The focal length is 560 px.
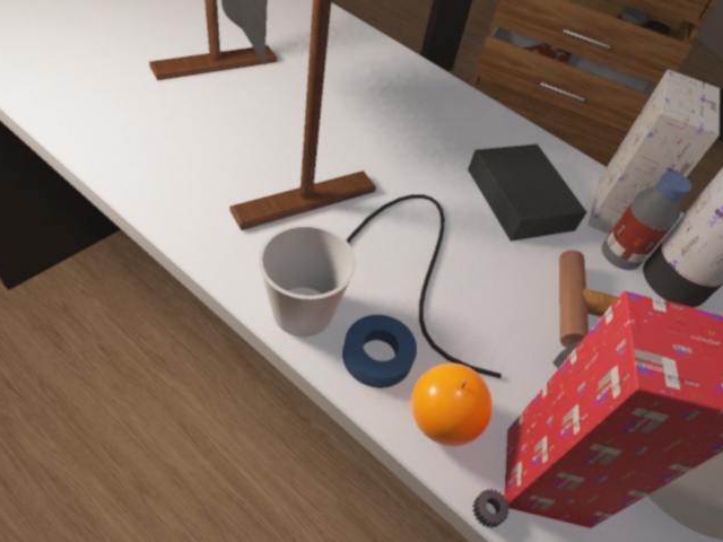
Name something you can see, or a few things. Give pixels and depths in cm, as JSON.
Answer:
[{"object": "bottle", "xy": [646, 221], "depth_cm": 56.2}, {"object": "gear", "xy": [485, 513], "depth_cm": 41.6}, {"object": "box", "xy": [658, 145], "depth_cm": 55.0}]

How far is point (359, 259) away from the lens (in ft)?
1.88

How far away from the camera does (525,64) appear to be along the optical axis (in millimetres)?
1673

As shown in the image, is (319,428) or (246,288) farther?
(319,428)

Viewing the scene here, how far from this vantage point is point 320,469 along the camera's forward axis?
1241 millimetres

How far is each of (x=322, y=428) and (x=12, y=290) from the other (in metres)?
0.84

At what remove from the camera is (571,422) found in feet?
1.13

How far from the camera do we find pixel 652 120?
55.3 cm

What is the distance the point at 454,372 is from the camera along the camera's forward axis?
1.433ft

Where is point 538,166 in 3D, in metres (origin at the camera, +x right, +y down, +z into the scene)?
(0.212, -0.125, 0.656)

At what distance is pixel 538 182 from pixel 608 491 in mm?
369

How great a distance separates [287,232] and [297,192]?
0.13m

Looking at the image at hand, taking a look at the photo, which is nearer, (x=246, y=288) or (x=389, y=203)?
(x=246, y=288)

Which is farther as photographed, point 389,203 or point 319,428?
point 319,428

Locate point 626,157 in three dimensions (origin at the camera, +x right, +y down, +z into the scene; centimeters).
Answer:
(29.3, -12.6, 60.0)

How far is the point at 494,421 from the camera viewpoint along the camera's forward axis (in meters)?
0.48

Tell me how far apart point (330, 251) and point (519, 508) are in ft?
0.86

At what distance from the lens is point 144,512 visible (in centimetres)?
114.5
